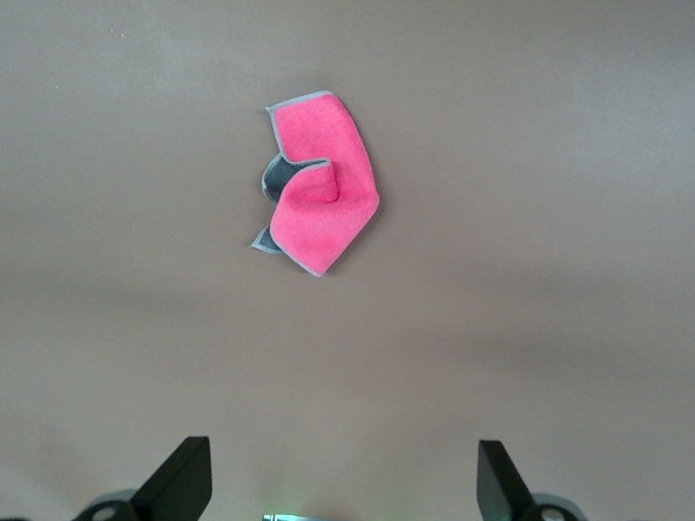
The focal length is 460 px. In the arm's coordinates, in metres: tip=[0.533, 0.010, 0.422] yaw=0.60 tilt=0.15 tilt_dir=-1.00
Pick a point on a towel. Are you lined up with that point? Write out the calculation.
Towel: at (319, 189)
Where the gripper would land: (367, 240)
Offset right in the picture ≈ -0.056 m
Offset up in the picture ≈ 0.065 m
Picture right, in the arm's axes = (cos(yaw), sin(yaw)) = (cos(0.60), sin(0.60)) = (0.825, 0.565)
Picture up, in the arm's axes = (-sin(yaw), cos(yaw)) = (-0.565, 0.825)
Move = offset right × picture right + offset up × picture up = -0.056 × (0.825, 0.565) + 0.065 × (-0.565, 0.825) = (-0.083, 0.022) m
Goal = tip + move = (0.533, 0.010) + (-0.083, 0.022) = (0.450, 0.032) m
Distance to move = √((-0.083)² + 0.022²) = 0.086 m
Lined up (within 0.02 m)? 0.086 ≥ 0.02, so no
